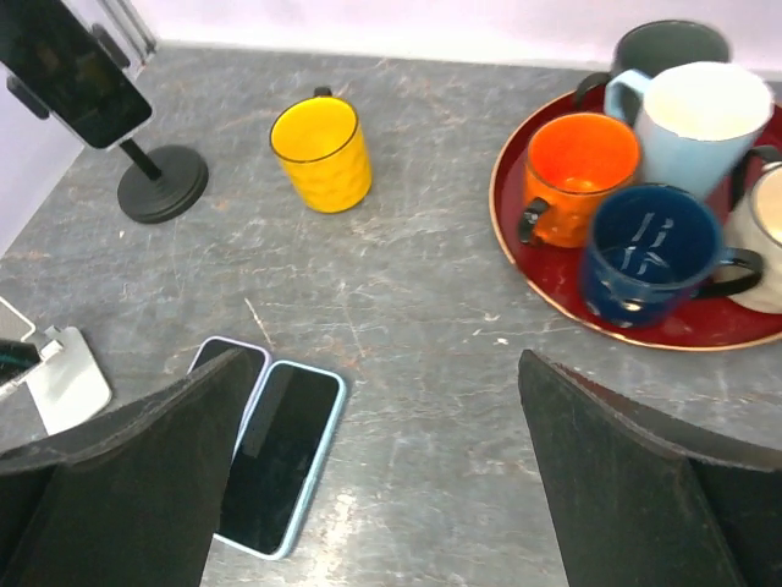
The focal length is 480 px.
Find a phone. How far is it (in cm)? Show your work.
Pixel: (286, 434)
Edge pixels: (247, 552), (310, 366)
Apparent span = sqrt((310 - 247)**2 + (552 - 366)**2) = 196 px
Actual span ~ 15.1 cm
Depth = focal length * actual span / apparent span = 480 * 15.1 / 196 = 37.0 cm
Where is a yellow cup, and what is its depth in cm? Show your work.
Pixel: (315, 137)
Edge pixels: (297, 103), (358, 202)
Apparent span = sqrt((358 - 297)**2 + (202 - 103)**2) = 116 px
Actual span ~ 11.5 cm
Depth = focal length * actual span / apparent span = 480 * 11.5 / 116 = 47.6 cm
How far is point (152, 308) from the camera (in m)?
0.500
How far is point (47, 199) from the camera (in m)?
0.613
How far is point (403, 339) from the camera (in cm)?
43.1
